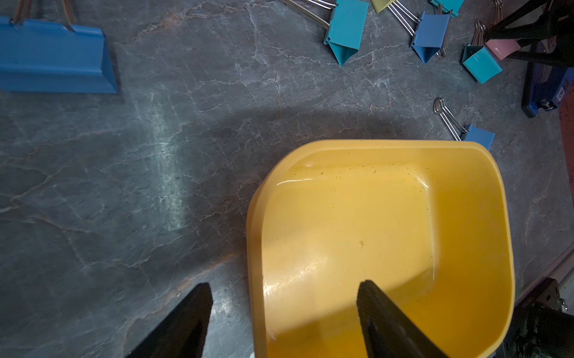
1. Lateral shift needed to align the end effector with the blue clip at (52,58)?
left 0.120 meters
2. Project the fingertip-to-blue clip at (52,58) vector onto the approach axis: how long is it?
0.057 meters
